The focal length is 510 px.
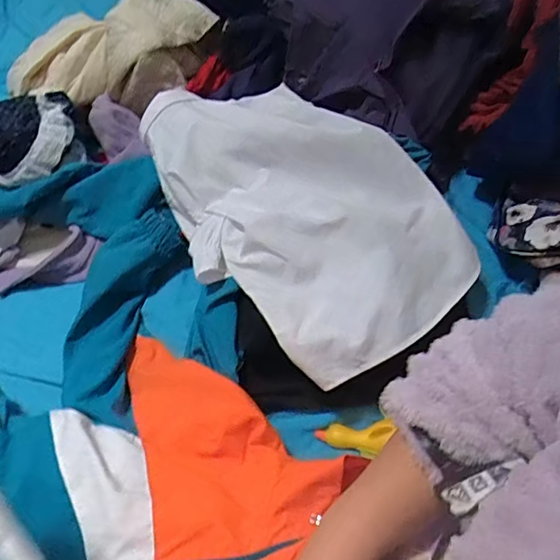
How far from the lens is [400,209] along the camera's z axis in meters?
0.688

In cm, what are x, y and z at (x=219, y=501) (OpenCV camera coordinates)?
(-6.3, 23.3, 53.8)

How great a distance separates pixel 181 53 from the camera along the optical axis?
33.74 inches

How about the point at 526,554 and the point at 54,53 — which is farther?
the point at 54,53

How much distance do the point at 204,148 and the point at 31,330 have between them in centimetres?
36.7

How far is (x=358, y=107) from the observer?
31.20 inches

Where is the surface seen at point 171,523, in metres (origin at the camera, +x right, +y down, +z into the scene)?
(-0.105, 0.236, 0.495)

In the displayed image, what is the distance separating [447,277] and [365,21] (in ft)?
1.452

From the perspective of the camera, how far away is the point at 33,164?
2.550 feet

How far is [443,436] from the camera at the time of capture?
0.359 m

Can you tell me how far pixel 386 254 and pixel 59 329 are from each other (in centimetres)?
47.8

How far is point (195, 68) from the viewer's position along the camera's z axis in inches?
35.29

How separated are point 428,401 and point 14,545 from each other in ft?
0.979

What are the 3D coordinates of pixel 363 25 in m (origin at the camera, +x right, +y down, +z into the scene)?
(0.136, -0.413, 0.829)

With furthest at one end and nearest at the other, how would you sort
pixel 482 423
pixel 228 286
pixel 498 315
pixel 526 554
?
pixel 228 286 > pixel 498 315 > pixel 482 423 > pixel 526 554

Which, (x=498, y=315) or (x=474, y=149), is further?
(x=474, y=149)

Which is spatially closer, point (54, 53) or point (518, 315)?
point (518, 315)

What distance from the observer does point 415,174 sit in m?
0.695

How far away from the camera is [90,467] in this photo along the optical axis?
0.537 metres

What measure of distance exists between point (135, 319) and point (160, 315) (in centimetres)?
3.6

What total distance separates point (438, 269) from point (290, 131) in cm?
27.2

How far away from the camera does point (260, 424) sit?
1.955 feet

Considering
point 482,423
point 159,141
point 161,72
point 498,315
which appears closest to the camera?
point 482,423
